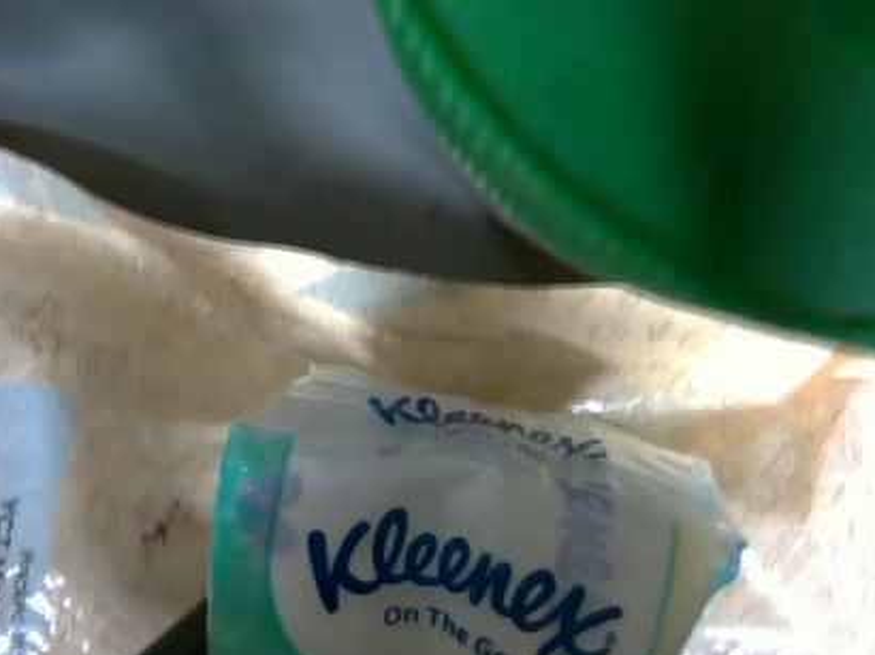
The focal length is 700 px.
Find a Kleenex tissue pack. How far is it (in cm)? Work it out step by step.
Location: (474, 553)
Edges: (212, 567), (735, 567)
Size in pixels = 735 - 212 = 523 px
Physical size ≈ 5.0 cm
Distance from the camera = focal length · physical size / size in pixels = 700 · 5.0 / 523 = 6.7 cm
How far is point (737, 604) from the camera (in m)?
0.10
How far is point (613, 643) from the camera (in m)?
0.06
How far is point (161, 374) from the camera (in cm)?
9.8
